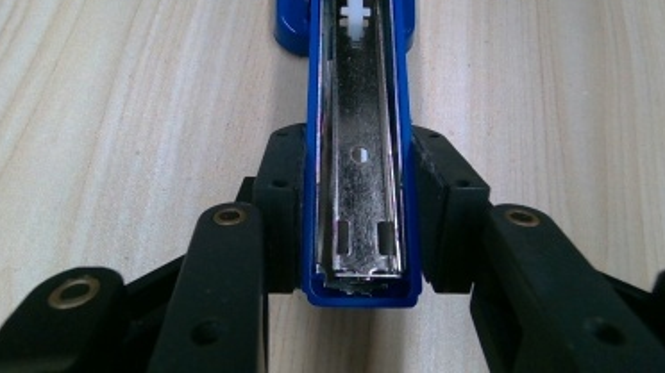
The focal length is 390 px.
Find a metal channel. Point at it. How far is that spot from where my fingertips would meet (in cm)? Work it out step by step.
Where the fingertips would meet: pixel (363, 165), depth ≈ 11.2 cm
Metal channel: pixel (358, 241), depth ≈ 8.3 cm
Ahead = object depth - fingertip depth = 8.3 - 11.2 = -2.9 cm
Right of the fingertips ≈ -0.4 cm
Down from the fingertips ≈ 1.6 cm
Total distance = √(ahead² + right² + down²) = √((-2.9)² + (-0.4)² + 1.6²) = 3.3 cm
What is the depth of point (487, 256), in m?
0.07
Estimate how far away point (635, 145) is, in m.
0.14
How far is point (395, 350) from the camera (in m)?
0.11
